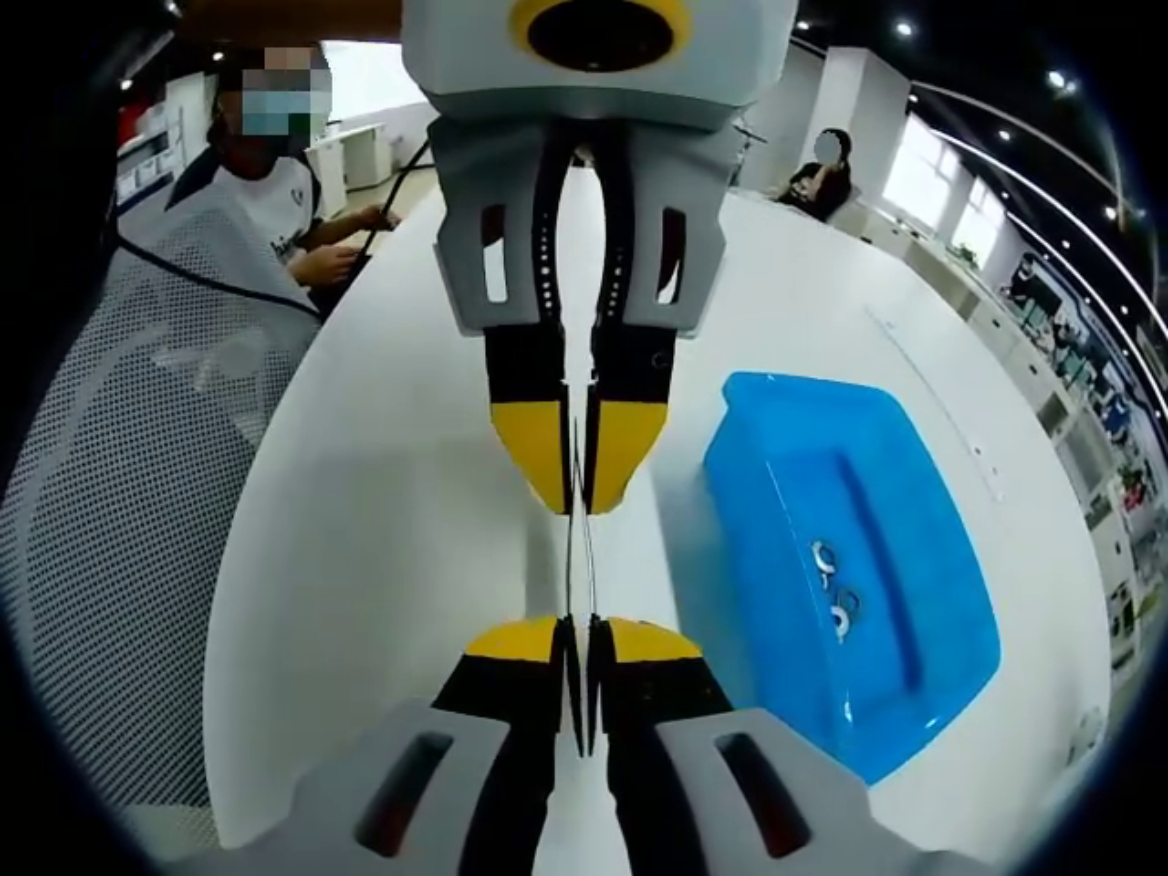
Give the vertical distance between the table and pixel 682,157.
0.135 metres.
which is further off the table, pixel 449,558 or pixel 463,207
Pixel 463,207.
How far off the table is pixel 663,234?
0.113 metres.
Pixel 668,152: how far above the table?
0.136 metres.
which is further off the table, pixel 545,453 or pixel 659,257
Pixel 659,257.
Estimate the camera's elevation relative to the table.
0.148 metres.
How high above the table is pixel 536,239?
0.108 metres.
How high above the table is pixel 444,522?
0.000 metres.
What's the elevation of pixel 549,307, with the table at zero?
0.091 metres.
